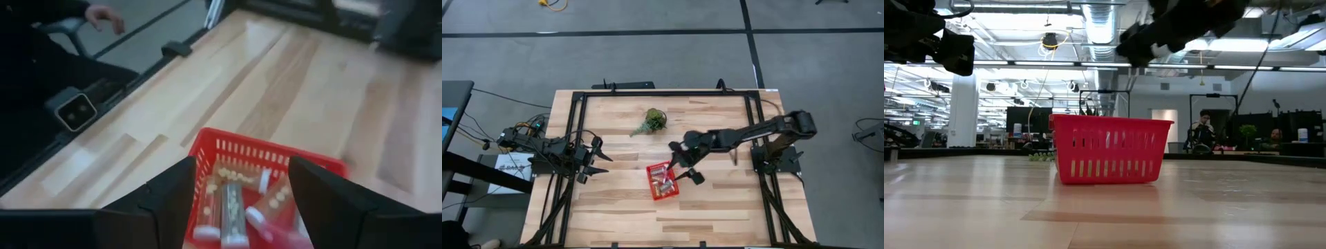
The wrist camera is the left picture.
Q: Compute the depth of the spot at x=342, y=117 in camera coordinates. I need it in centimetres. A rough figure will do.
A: 33 cm
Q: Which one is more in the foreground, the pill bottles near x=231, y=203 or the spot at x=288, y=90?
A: the pill bottles near x=231, y=203
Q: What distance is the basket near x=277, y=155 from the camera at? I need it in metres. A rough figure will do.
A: 0.24 m
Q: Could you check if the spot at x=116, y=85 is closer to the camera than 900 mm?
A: yes
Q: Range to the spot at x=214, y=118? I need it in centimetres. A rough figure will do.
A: 33 cm
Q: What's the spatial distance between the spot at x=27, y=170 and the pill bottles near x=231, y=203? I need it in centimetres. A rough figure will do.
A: 27 cm
